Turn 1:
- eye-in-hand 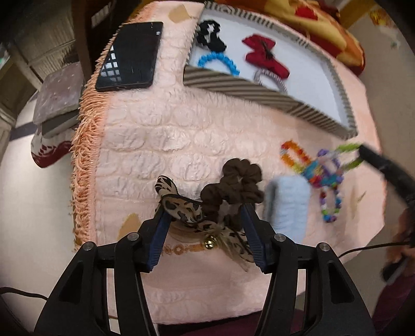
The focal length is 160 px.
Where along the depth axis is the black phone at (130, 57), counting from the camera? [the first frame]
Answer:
The black phone at (130, 57) sits about 15.6 cm away.
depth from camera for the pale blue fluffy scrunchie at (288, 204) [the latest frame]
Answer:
Estimated at 13.9 cm.
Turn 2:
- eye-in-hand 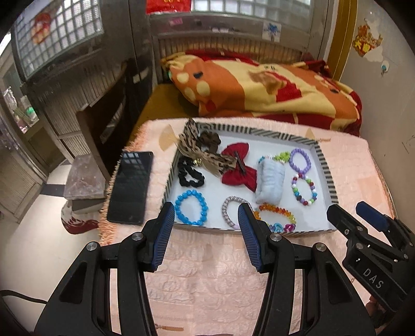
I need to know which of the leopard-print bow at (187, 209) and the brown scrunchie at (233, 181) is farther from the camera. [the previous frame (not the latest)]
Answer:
My answer is the brown scrunchie.
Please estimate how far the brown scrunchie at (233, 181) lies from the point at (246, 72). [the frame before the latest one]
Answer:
15.8 cm or so.
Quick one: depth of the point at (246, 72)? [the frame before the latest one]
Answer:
It's 19.3 cm away.
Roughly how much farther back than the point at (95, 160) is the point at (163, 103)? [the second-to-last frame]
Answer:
Close to 2.6 cm.
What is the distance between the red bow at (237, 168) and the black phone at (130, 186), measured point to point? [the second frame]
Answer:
Straight line: 20.5 cm.
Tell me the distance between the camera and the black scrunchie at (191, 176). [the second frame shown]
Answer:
Maybe 30.1 cm.
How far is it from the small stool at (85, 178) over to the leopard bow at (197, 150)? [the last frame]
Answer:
About 62.0 cm, straight-line.
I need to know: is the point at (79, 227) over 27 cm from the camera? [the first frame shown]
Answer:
no
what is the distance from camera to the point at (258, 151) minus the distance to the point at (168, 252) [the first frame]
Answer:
By about 4.0 cm.
